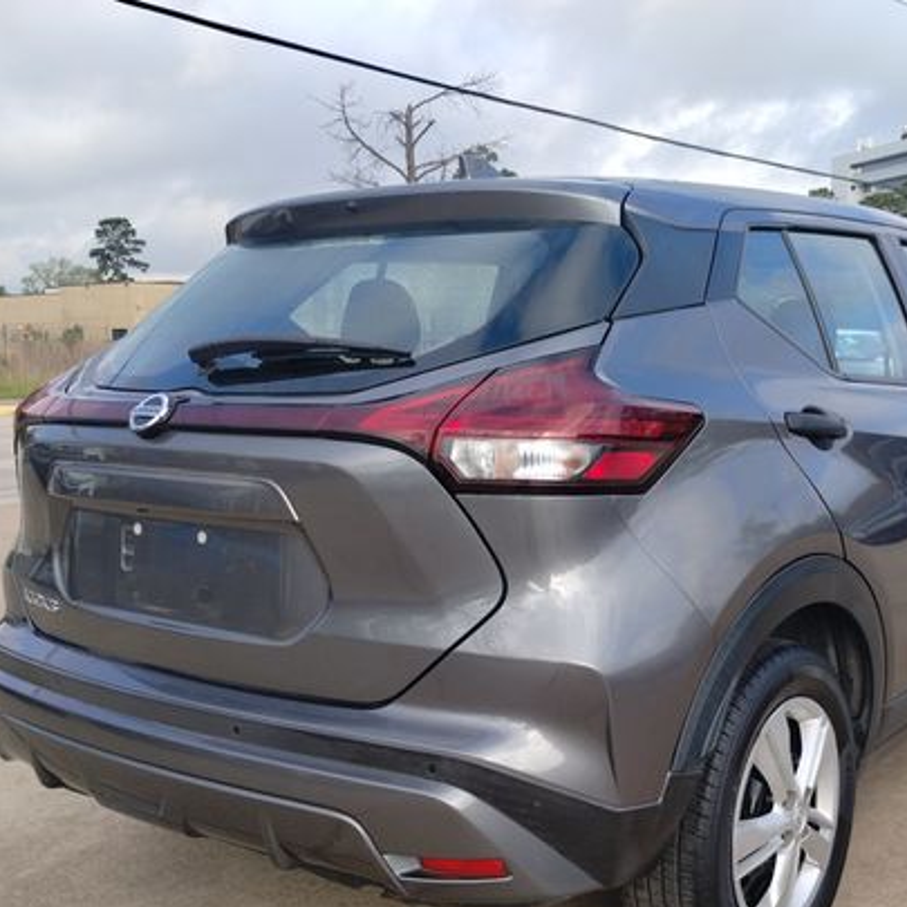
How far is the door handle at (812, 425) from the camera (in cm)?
215.0
